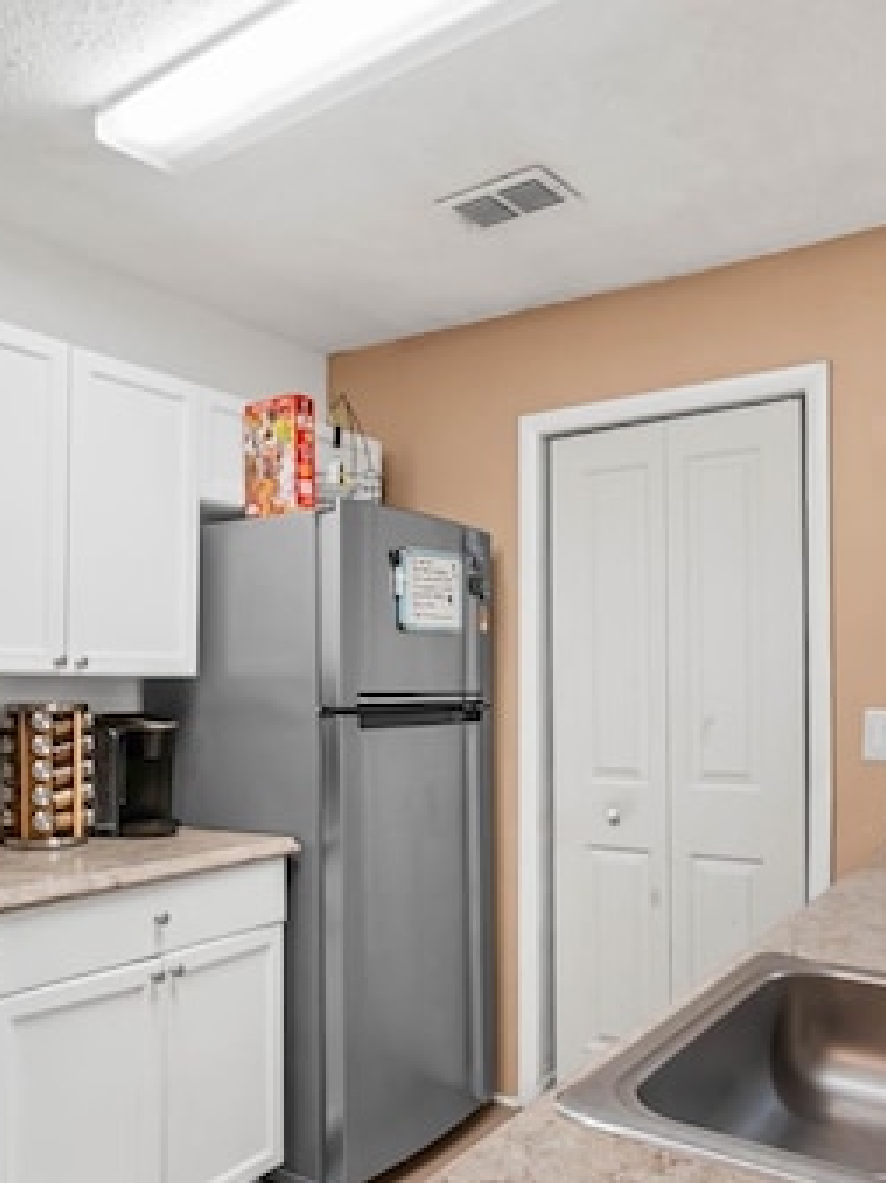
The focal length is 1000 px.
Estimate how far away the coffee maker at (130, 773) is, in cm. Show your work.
Edge pixels: (134, 712), (134, 836)
Physical size: about 31.0 cm
Size in pixels = 836 - 712 = 124 px
Distance = focal length * physical size / size in pixels = 1000 * 31.0 / 124 = 250.0 cm
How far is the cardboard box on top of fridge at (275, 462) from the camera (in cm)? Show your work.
Edge pixels: (278, 395), (281, 515)
Physical size: about 31.6 cm
Size in pixels = sqrt((281 - 278)^2 + (515 - 395)^2) = 120 px
Distance = focal length * physical size / size in pixels = 1000 * 31.6 / 120 = 263.3 cm
